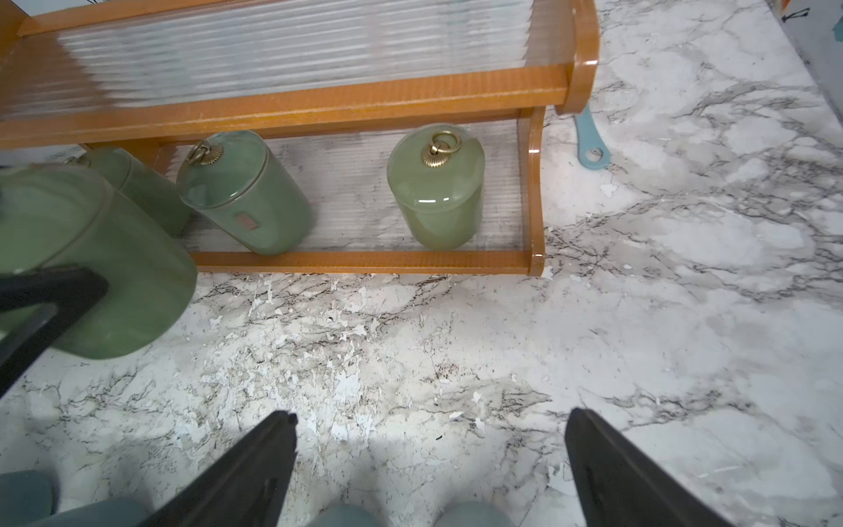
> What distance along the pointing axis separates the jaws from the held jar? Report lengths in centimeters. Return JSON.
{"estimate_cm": 22.0}
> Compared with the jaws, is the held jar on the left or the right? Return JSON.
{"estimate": "left"}
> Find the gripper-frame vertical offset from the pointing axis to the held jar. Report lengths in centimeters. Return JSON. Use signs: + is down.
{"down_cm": -2.5}
